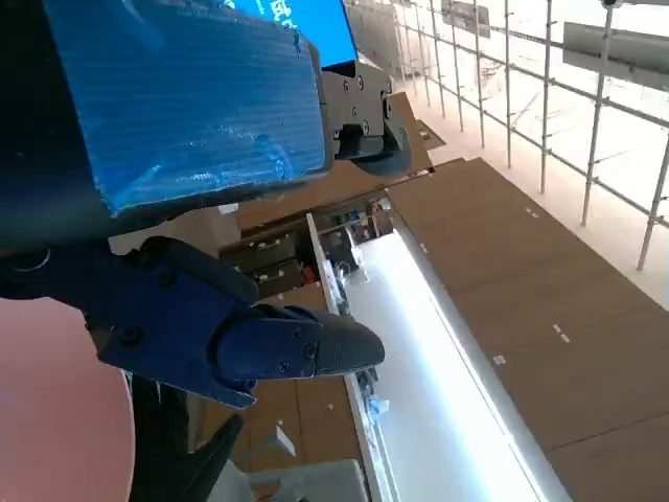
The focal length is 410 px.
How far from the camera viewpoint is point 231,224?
12.301ft

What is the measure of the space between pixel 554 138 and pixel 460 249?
4.967 feet

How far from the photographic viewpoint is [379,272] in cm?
330.1

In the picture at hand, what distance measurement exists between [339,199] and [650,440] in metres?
2.733

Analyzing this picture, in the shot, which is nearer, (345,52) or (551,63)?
(345,52)

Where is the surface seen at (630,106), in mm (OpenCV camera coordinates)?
(1946, -964, 2653)

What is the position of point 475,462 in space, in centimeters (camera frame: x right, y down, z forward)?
(69.7, 102.8, 199.9)

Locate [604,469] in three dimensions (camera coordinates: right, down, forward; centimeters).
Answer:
(101.4, 80.5, 151.7)

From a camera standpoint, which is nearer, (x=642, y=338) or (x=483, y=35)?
(x=642, y=338)

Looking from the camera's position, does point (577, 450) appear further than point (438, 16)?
No

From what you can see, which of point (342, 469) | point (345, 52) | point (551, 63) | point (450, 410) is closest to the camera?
point (345, 52)

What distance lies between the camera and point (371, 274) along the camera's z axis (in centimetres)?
330.1

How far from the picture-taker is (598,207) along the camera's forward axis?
2.980 m

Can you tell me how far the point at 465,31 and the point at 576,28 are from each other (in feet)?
5.334

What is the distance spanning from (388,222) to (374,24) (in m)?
3.144

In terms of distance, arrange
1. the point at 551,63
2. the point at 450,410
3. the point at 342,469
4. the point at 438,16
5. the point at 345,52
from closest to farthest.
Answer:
the point at 345,52, the point at 342,469, the point at 450,410, the point at 551,63, the point at 438,16

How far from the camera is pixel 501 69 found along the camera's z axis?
3877 mm

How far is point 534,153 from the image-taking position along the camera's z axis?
368.5cm

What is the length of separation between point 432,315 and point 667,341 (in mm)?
1287

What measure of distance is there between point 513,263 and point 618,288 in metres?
0.546

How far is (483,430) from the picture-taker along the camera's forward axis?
6.909 ft

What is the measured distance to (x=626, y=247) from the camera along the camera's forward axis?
264.1cm

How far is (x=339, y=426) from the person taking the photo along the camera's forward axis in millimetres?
1889
